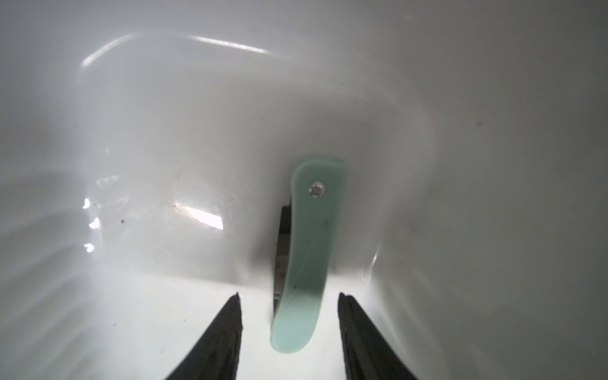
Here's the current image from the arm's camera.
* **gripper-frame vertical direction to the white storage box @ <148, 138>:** Up.
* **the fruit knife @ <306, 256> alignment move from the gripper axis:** Right: 4 mm, then up: 22 mm.
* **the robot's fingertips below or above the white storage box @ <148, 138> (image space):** Below.
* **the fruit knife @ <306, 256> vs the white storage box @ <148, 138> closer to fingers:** The fruit knife.
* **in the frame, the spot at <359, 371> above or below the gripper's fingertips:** Below.
